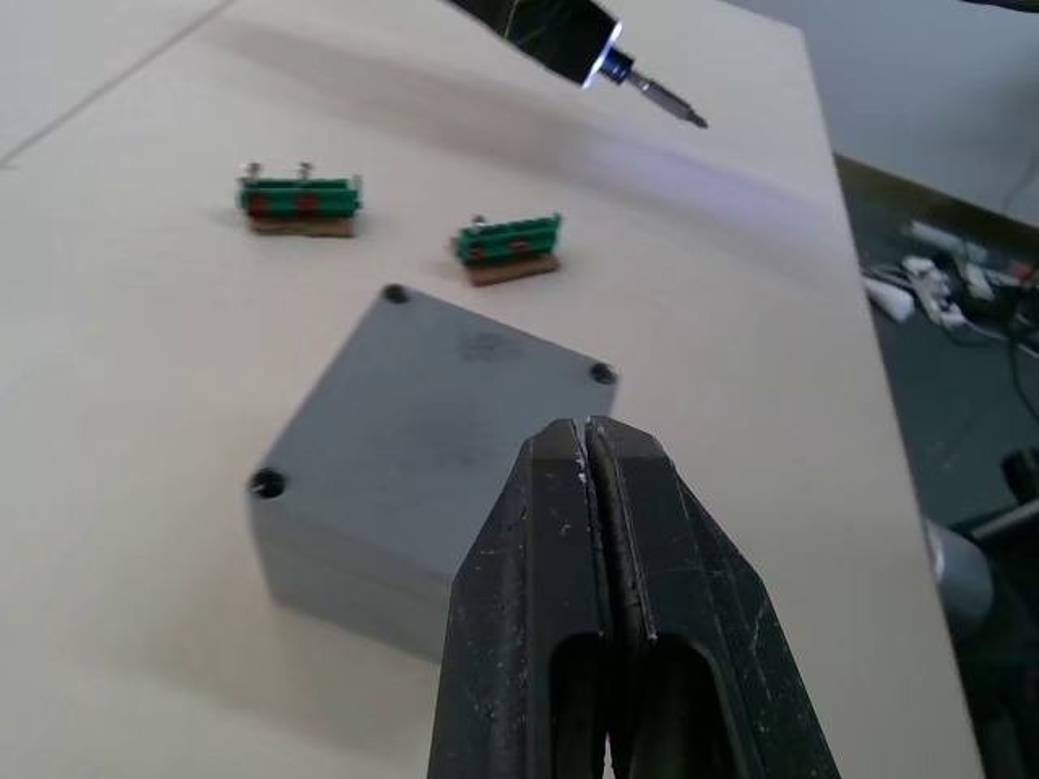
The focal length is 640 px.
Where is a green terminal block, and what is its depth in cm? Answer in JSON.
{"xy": [510, 250], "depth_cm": 27.0}
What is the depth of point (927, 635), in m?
0.206
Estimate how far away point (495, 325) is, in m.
0.178
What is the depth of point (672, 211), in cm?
32.7
